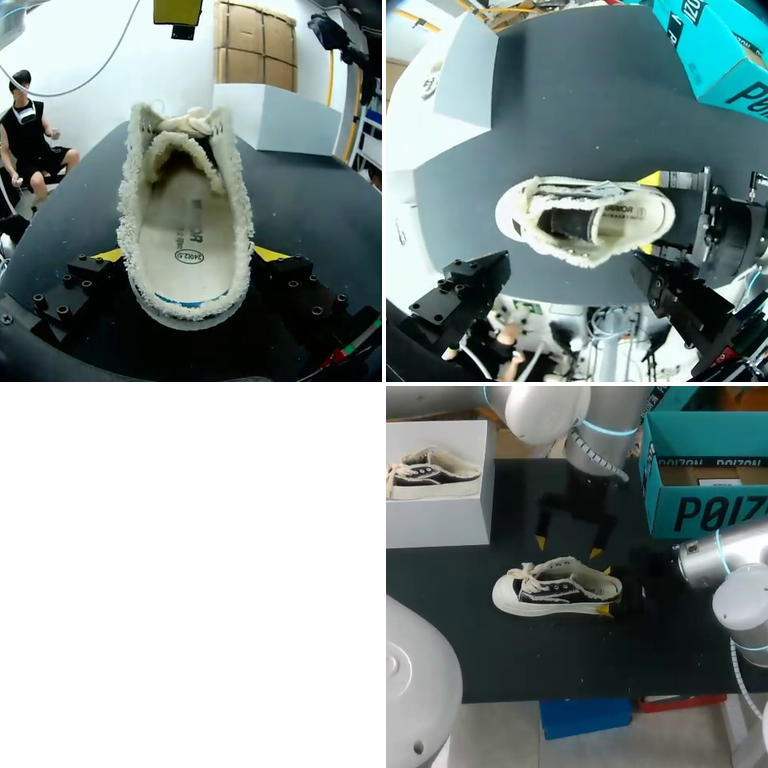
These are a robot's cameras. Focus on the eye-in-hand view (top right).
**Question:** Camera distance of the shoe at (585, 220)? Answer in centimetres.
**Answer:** 19.0 cm

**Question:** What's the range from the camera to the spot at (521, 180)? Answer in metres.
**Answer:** 0.278 m

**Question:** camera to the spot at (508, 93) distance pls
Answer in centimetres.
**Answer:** 26.8 cm

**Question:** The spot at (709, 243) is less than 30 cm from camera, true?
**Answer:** yes

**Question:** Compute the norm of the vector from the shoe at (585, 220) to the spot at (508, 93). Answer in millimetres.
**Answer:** 278 mm

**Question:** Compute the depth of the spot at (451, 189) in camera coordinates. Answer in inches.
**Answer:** 12.4 in

